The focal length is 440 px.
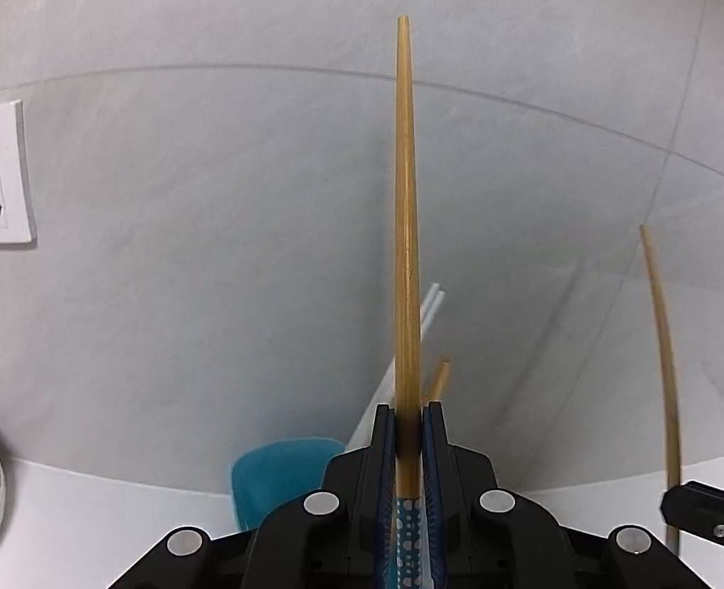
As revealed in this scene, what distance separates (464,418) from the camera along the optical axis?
0.305m

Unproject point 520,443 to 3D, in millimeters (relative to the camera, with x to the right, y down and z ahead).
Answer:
(129, 122, 328)

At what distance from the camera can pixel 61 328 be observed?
24.2 centimetres

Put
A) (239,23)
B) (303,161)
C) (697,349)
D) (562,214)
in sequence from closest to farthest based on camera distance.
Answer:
1. (239,23)
2. (303,161)
3. (562,214)
4. (697,349)

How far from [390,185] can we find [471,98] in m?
0.059

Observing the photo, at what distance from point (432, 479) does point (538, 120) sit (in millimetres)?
186

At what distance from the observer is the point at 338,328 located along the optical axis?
0.256 metres

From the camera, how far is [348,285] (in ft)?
0.793

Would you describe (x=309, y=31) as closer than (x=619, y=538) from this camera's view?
No

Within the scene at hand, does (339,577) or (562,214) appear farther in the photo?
(562,214)

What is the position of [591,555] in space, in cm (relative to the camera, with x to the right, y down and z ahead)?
(4.1, 4.8, 6.2)

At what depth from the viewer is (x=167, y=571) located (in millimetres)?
57

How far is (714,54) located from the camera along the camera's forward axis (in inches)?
6.66

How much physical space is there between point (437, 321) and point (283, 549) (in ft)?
0.671

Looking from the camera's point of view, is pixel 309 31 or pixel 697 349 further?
pixel 697 349

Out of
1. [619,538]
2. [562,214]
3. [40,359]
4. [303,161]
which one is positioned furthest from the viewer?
[40,359]

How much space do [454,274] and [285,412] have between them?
0.147m

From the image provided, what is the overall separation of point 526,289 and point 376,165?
4.59 inches

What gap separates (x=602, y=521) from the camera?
1.117ft

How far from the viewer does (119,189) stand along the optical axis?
0.663 feet

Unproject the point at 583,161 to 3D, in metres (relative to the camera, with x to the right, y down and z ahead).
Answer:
(0.118, -0.074, 0.210)

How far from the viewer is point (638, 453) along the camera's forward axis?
0.361 metres

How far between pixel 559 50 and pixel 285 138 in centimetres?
14.2
